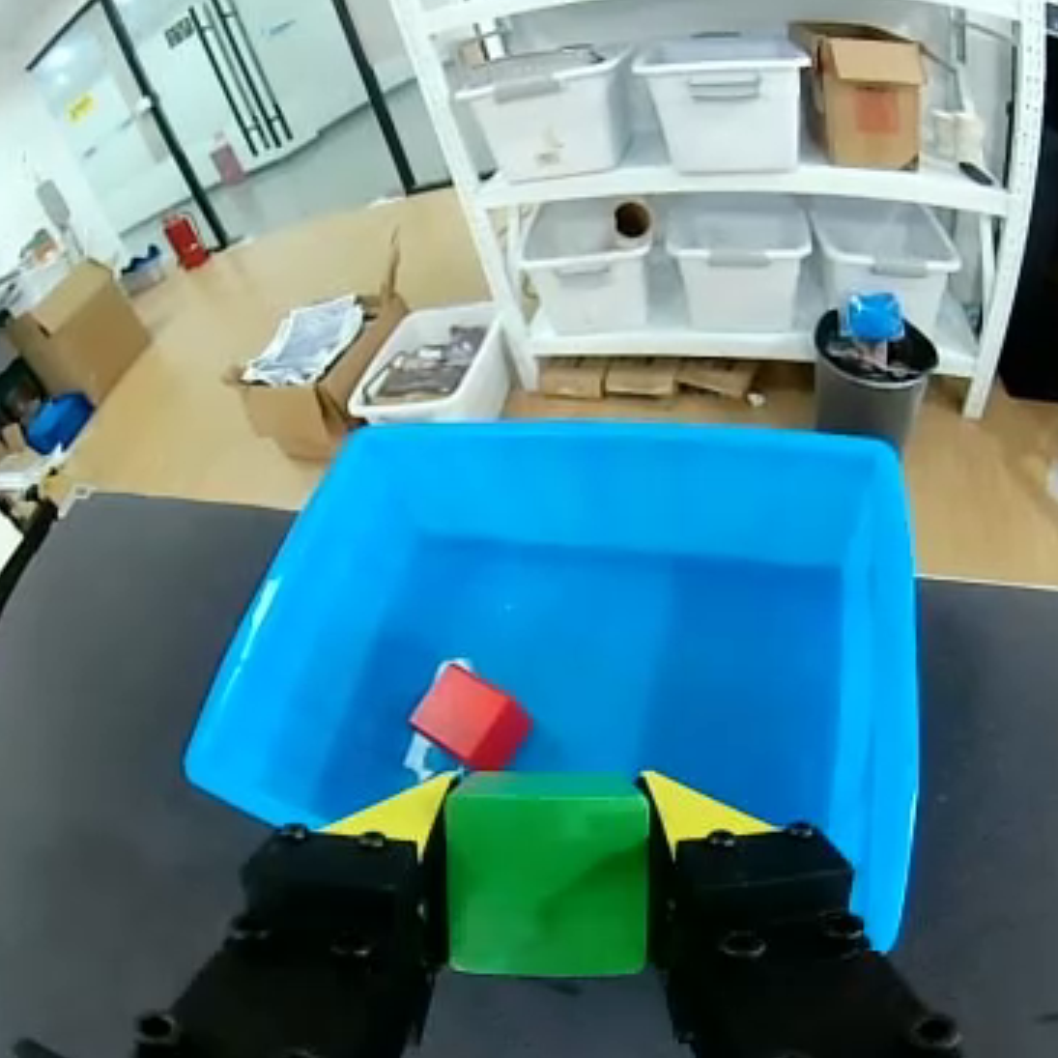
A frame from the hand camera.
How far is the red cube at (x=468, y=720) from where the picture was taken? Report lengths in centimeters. 20.9 centimeters
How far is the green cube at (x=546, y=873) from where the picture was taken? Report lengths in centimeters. 9.0 centimeters
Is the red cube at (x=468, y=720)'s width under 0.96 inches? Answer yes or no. no
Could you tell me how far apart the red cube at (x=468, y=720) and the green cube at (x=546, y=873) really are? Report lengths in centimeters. 12.3 centimeters
